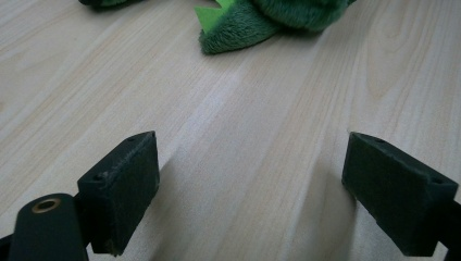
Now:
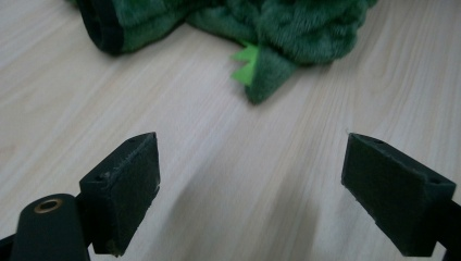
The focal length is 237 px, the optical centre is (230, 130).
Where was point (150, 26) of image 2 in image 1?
out of view
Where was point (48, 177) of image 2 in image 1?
[38, 133]
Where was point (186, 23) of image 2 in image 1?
out of view
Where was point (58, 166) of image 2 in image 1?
[49, 122]
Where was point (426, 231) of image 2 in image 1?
on the gripper
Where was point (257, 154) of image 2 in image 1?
[262, 111]
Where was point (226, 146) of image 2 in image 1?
[229, 102]
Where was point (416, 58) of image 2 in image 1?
[434, 18]
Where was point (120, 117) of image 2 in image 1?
[116, 75]
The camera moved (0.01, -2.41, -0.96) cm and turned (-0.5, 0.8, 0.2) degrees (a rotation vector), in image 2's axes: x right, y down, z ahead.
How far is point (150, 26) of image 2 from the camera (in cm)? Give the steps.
Match in image 1: out of view, so can't triangulate
Depth ≈ 15.4 cm
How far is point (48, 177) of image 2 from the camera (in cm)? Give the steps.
Match in image 1: (38, 133)
Lens distortion: small
With the camera's turn undone = (38, 133) rotated by (0.5, -0.8, -0.2) degrees = (32, 132)
Shift in y = 132 - 177 = -45 px
Pixels from centre = 132 - 130 = 2 px
Depth = (focal length × move down - pixels from centre × move ahead) / shift = (237 × (-2.41) - 2 × (-0.96)) / (-45) = (-571.17 - (-1.92)) / (-45) = -569.25 / (-45) = 12.7 cm
